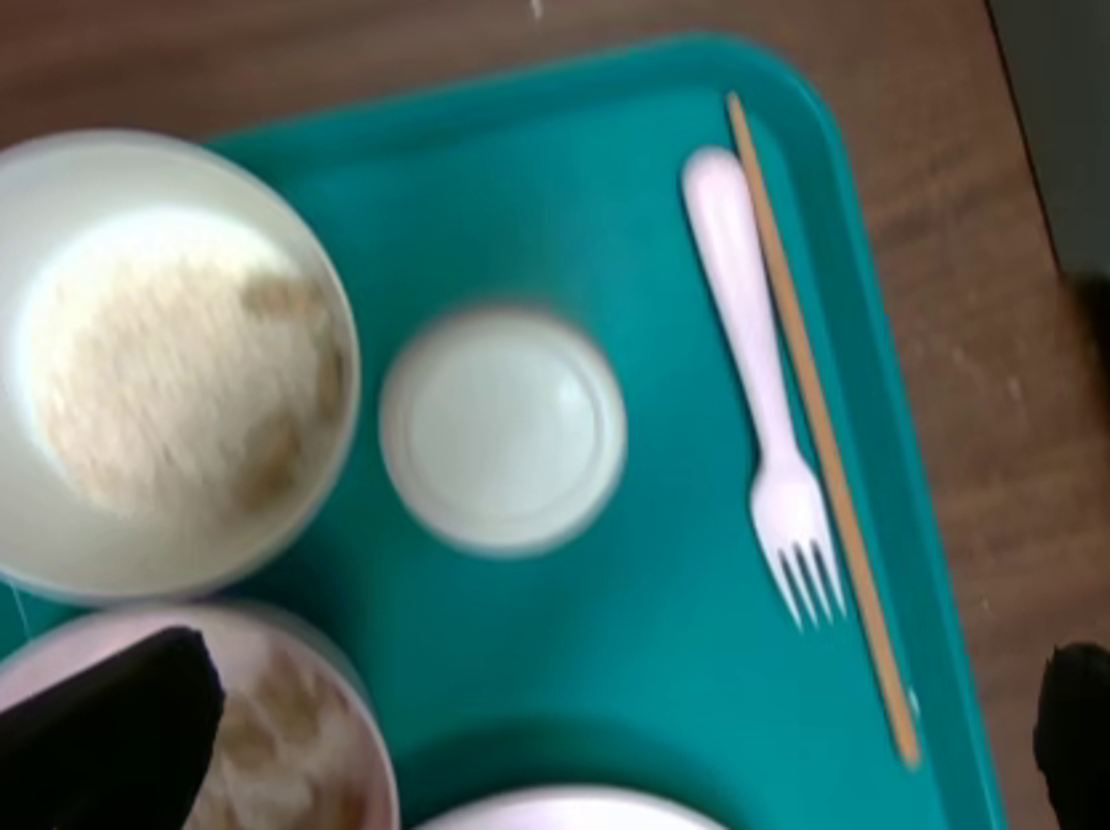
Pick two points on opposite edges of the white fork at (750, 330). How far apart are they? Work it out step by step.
Actual span ≈ 16.5 cm
Edges: (712, 150), (812, 621)
Span in the image = √((812 − 712)² + (621 − 150)²) = 481 px
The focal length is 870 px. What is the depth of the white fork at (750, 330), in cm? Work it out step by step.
Depth = focal length × actual span / span in the image = 870 × 16.5 / 481 = 29.8 cm
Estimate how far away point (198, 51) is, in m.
0.268
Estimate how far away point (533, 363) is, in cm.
20.0
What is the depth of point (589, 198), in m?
0.284
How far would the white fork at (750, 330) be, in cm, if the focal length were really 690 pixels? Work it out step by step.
Depth = focal length × actual span / span in the image = 690 × 16.5 / 481 = 23.7 cm
